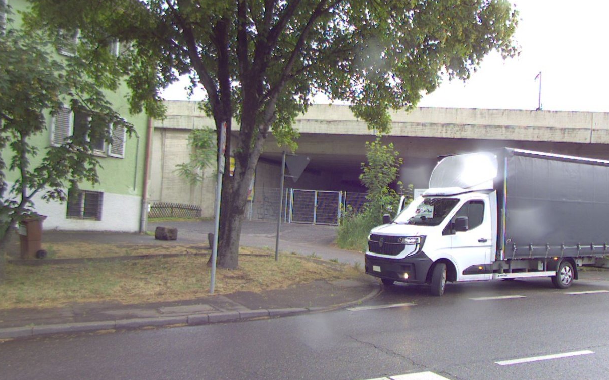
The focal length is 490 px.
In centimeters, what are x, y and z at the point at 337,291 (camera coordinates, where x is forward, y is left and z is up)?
(988, -68, -198)

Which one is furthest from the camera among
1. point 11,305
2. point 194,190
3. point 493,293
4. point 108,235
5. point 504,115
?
point 194,190

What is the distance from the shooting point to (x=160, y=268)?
35.0ft

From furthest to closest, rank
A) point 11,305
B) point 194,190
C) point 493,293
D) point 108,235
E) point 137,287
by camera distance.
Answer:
1. point 194,190
2. point 108,235
3. point 493,293
4. point 137,287
5. point 11,305

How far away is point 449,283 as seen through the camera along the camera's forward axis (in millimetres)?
11338

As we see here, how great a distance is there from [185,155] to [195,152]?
85.0 inches

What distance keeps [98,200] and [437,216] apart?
40.0 feet

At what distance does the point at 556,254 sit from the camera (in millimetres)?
12304

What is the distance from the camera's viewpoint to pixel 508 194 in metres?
11.2

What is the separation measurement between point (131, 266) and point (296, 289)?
12.1ft

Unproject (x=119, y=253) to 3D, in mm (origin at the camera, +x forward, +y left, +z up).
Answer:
(11572, 4247, -1415)

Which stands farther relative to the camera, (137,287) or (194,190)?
(194,190)

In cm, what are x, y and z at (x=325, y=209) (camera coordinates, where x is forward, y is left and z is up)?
(4626, -203, -180)

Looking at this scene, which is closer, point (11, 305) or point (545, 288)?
point (11, 305)

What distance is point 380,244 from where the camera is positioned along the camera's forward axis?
10.8 meters

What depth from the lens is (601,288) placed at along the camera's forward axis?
11208mm

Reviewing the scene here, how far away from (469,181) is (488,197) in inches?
22.0

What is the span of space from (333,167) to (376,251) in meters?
36.6

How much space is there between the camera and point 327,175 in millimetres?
46306

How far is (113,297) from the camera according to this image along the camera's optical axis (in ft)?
27.9

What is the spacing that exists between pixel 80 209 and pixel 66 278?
10531 millimetres

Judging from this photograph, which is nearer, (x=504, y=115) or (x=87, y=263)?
(x=87, y=263)

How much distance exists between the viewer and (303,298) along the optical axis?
29.4 ft
